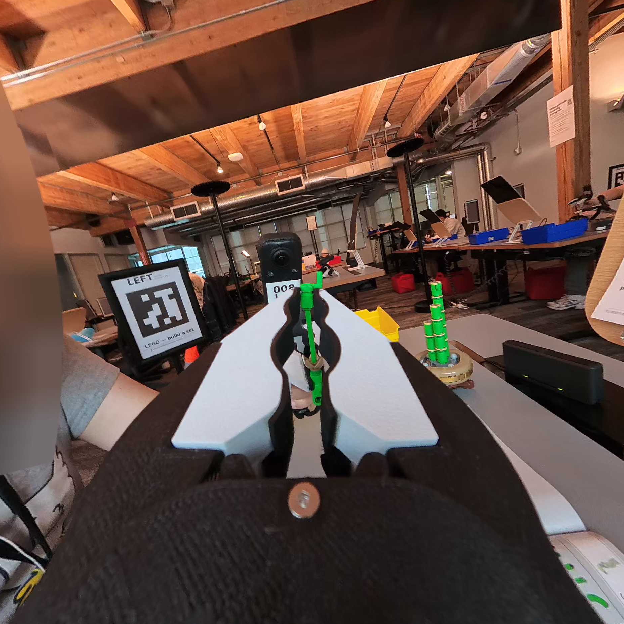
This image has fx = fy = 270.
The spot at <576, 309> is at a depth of 2.40m.
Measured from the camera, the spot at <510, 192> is 2.05m away.
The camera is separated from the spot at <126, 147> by 2.82m.
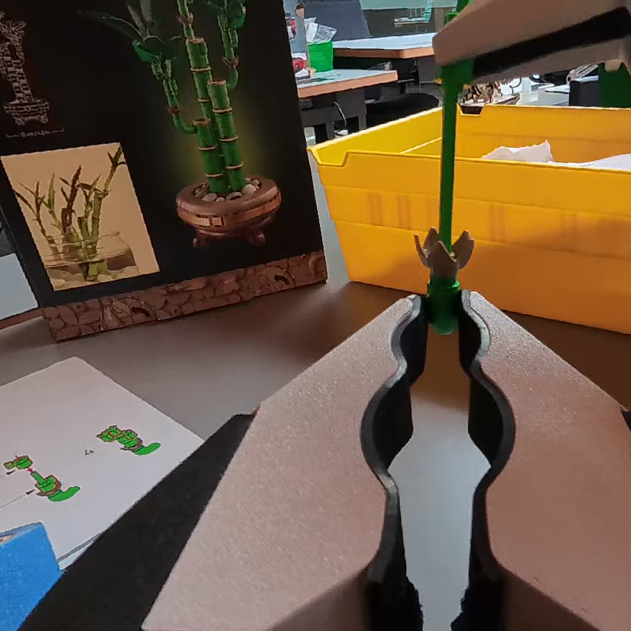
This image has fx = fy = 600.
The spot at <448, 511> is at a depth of 0.24m.
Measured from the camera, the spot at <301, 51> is 2.26m away.
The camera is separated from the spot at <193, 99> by 0.41m.
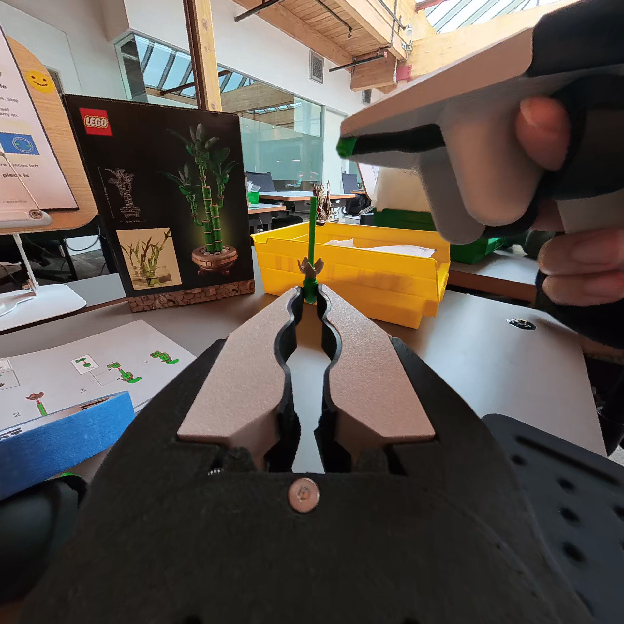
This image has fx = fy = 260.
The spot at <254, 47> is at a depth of 4.11m.
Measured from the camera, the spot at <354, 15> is 3.97m away.
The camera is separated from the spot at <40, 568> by 0.12m.
